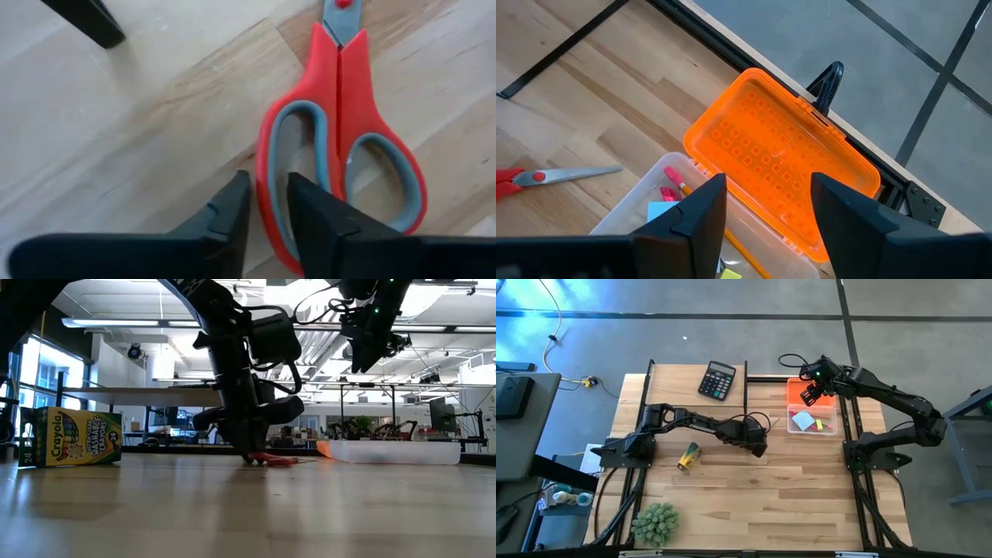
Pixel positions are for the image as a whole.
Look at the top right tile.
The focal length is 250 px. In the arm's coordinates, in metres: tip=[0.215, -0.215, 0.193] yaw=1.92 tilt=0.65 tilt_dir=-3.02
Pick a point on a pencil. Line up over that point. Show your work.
Pencil: at (746, 250)
Going straight down, the gripper lands at: (729, 199)
Error right in the image ≈ 0.022 m
Error up in the image ≈ -0.058 m
Image right, in the arm's axes = (cos(yaw), sin(yaw)) = (cos(1.92), sin(1.92)) = (-0.342, 0.940)
Image up, in the arm's axes = (-sin(yaw), cos(yaw)) = (-0.940, -0.342)
Move = error right * image right + error up * image up = 0.022 * (-0.342, 0.940) + (-0.058) * (-0.940, -0.342) = (0.047, 0.041) m
Goal = tip + move = (0.215, -0.215) + (0.047, 0.041) = (0.262, -0.174) m
Distance to move = sqrt(0.047^2 + 0.041^2) = 0.062 m
Lined up to begin with (within 0.02 m)? 0.062 >= 0.02, so no
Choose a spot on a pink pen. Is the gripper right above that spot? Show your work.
Pink pen: at (674, 182)
Going straight down, the gripper lands at: (729, 199)
Error right in the image ≈ -0.066 m
Error up in the image ≈ 0.019 m
Image right, in the arm's axes = (cos(yaw), sin(yaw)) = (cos(1.92), sin(1.92)) = (-0.342, 0.940)
Image up, in the arm's axes = (-sin(yaw), cos(yaw)) = (-0.940, -0.342)
Move = error right * image right + error up * image up = -0.066 * (-0.342, 0.940) + 0.019 * (-0.940, -0.342) = (0.005, -0.069) m
Goal = tip + move = (0.215, -0.215) + (0.005, -0.069) = (0.220, -0.284) m
Distance to move = sqrt(0.005^2 + (-0.069)^2) = 0.069 m
Lined up (within 0.02 m)? 0.069 >= 0.02, so no
